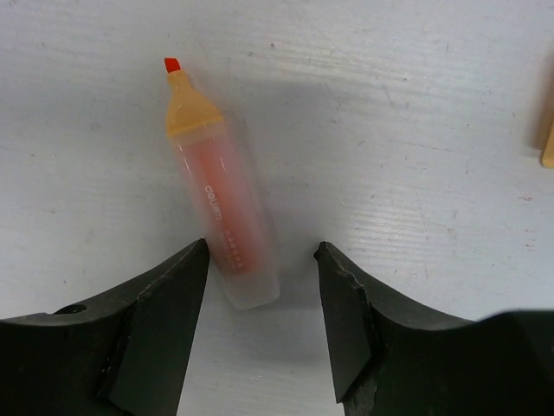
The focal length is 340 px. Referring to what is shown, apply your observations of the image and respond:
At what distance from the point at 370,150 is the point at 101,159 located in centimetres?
11.1

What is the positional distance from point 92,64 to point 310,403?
18.5 centimetres

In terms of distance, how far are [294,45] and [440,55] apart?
0.055m

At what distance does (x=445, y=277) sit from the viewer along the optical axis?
15.1cm

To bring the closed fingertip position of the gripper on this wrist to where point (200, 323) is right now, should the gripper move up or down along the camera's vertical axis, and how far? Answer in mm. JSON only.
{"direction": "down", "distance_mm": 36}

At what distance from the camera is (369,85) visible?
130 mm

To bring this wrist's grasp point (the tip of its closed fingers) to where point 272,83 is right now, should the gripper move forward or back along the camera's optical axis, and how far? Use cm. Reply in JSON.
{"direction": "back", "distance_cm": 1.9}

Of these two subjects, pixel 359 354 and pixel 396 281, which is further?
pixel 396 281

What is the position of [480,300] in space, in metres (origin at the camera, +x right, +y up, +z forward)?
(0.093, -0.040, 0.154)

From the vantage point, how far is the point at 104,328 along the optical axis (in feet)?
0.207

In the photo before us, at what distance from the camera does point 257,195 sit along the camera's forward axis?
5.64 inches

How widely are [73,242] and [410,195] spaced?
0.150m

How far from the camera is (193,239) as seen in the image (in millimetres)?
150

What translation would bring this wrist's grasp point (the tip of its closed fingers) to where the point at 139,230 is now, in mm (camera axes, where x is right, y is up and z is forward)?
(-55, 9, 0)

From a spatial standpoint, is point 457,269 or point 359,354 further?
point 457,269

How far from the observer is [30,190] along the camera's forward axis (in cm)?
14.6

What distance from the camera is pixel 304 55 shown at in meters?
0.128

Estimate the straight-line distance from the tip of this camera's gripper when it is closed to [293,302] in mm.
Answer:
29

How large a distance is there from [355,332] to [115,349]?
5.4cm

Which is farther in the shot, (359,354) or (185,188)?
(185,188)

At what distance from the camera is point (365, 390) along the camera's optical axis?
0.254ft

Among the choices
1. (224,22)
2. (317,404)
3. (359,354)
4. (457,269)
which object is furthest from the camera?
(317,404)

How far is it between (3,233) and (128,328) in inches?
4.81

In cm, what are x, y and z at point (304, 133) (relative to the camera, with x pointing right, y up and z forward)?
(1.1, 3.2, 13.6)

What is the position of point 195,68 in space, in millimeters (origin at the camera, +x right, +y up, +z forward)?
(-32, 56, 130)

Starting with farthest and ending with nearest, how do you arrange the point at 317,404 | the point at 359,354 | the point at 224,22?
the point at 317,404
the point at 224,22
the point at 359,354

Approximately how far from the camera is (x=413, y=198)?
0.141 metres
